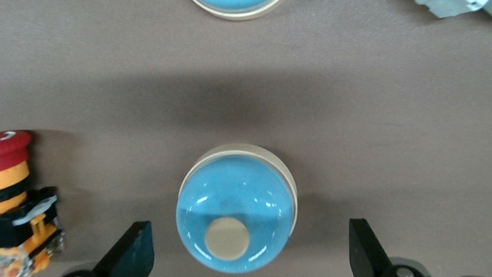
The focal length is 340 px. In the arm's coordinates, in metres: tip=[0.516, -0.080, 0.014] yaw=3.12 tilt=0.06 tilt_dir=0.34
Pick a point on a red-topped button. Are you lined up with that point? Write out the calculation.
Red-topped button: at (9, 144)
Going straight down, the gripper lands at: (250, 226)
Error right in the image: about -0.120 m
Error up in the image: about 0.040 m
Image right, in the arm's axes = (cos(yaw), sin(yaw)) = (cos(3.12), sin(3.12)) = (-1.000, 0.022)
Image up, in the arm's axes = (-sin(yaw), cos(yaw)) = (-0.022, -1.000)
Move = error right * image right + error up * image up = -0.120 * (-1.000, 0.022) + 0.040 * (-0.022, -1.000) = (0.119, -0.043) m
Target = tip + move = (0.516, -0.080) + (0.119, -0.043) = (0.635, -0.123) m
Distance to move = sqrt(0.119^2 + (-0.043)^2) = 0.127 m
Lined up (within 0.02 m)? 0.127 >= 0.02, so no
